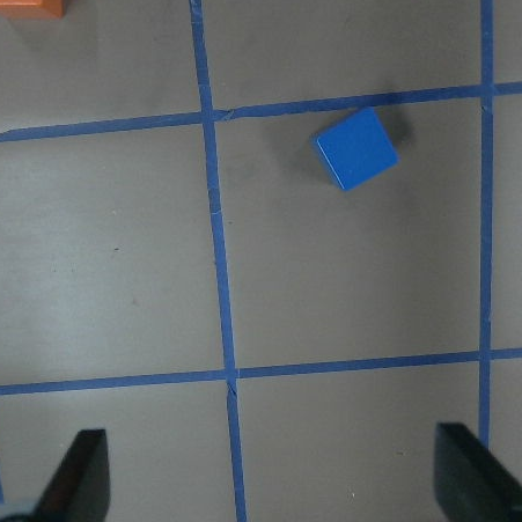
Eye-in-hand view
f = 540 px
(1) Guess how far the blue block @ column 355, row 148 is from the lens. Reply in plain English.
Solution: Somewhere near 0.419 m.
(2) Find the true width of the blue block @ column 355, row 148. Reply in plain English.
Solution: I'd estimate 0.051 m.
